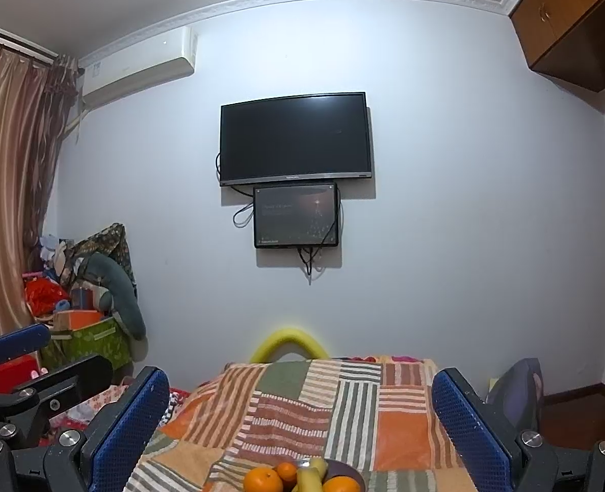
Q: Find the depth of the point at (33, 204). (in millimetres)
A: 1470 millimetres
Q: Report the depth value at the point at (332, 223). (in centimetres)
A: 141 centimetres
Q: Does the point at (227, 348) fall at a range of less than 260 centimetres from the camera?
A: Yes
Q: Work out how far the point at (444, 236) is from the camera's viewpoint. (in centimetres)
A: 141 centimetres
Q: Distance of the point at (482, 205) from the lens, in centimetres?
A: 138 centimetres
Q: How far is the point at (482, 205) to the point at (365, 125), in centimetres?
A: 69 centimetres
